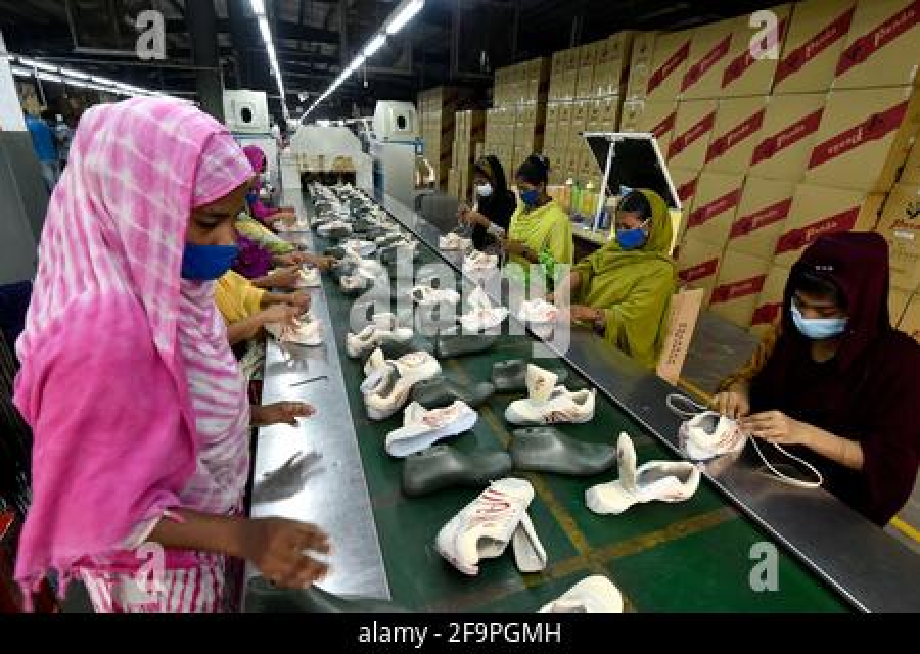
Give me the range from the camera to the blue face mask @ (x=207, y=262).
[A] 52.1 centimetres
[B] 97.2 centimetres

[B]

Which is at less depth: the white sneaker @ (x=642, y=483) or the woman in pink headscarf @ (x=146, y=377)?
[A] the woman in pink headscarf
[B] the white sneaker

[A]

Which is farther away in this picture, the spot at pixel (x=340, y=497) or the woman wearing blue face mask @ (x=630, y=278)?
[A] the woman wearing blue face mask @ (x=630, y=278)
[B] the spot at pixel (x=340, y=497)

[A]

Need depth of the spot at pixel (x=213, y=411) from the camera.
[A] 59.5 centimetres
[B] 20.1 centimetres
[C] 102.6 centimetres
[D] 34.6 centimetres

[C]

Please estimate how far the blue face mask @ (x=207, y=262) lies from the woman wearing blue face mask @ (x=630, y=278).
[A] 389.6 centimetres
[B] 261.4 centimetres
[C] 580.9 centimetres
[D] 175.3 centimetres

[D]

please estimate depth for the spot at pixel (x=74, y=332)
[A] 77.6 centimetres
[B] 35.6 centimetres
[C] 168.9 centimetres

[A]

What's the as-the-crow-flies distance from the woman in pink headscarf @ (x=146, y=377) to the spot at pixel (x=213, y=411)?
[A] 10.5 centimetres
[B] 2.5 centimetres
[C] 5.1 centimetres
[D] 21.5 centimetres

[D]

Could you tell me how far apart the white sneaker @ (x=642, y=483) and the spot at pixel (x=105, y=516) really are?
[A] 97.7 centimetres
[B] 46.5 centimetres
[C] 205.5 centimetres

[A]

